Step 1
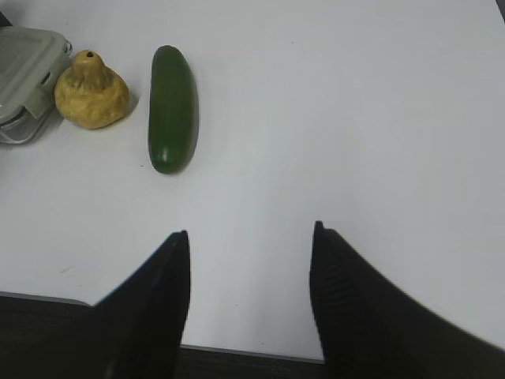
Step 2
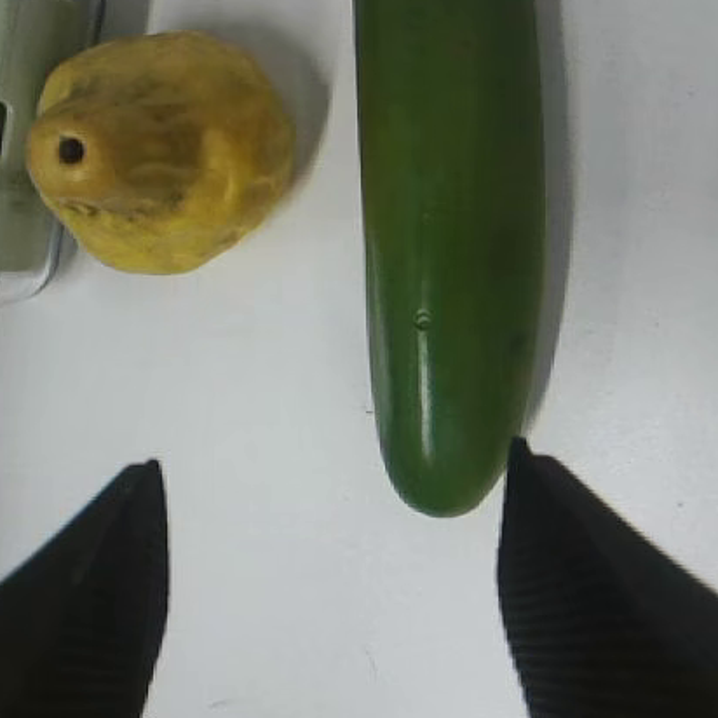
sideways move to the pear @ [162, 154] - 1.6 inches left
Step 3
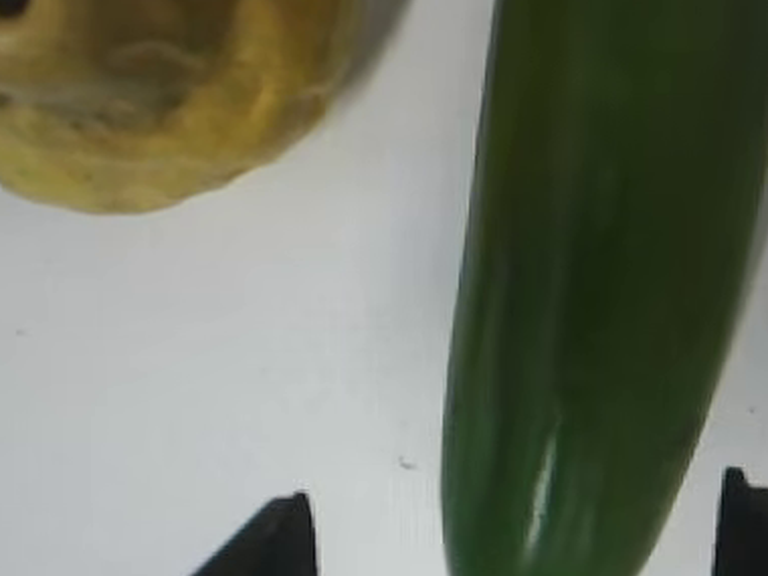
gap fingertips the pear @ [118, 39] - 3.1 inches
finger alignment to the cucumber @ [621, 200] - 0.7 inches right / 1.2 inches up
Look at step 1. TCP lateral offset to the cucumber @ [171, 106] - 3.0 inches left
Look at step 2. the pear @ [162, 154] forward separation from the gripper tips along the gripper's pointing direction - 4.4 inches
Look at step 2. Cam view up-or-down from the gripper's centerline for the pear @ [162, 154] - up
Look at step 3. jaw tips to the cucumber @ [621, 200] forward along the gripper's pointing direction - 1.8 inches
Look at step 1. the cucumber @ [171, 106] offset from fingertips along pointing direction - 11.8 inches
